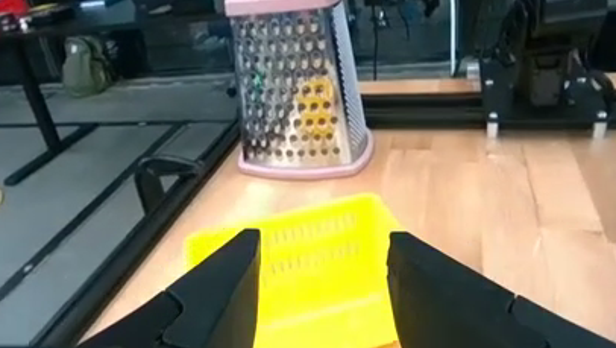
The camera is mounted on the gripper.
How far into the scene is point (x=141, y=277), counting from the camera? A rough figure will do. Reply in plain English.
The camera depth at point (x=141, y=277) is 42 centimetres.
Guess how far point (x=243, y=61) is from the lens. A rough figure will do. Reply in plain English.
Seen from the camera, point (x=243, y=61) lies at a depth of 51 centimetres.
Where along the depth axis is point (x=539, y=338), counting from the camera? A rough figure will do. Reply in plain English.
The camera is separated from point (x=539, y=338) by 6 centimetres.
Roughly how far is point (x=355, y=125) from point (x=243, y=61) in the actual scene? A rough figure will do. Reply in plain English.
The estimated distance from point (x=243, y=61) to point (x=355, y=125) is 14 centimetres.
Report the depth value at point (x=355, y=125). A rough figure will do. Reply in plain English.
The depth of point (x=355, y=125) is 54 centimetres.
Depth-wise, point (x=238, y=251) or point (x=299, y=142): which comes first? Reply in plain English.
Between point (x=238, y=251) and point (x=299, y=142), the one that comes first in depth is point (x=238, y=251).
what depth is point (x=190, y=58) at
A rough figure will do. Reply in plain English.
Relative to the camera, point (x=190, y=58) sits at a depth of 351 centimetres.
Can you estimate how far point (x=190, y=58) is from point (x=539, y=338)? A rough figure will do. Reply in plain English.
A string stretched from point (x=539, y=338) to point (x=190, y=58) would measure 367 centimetres.
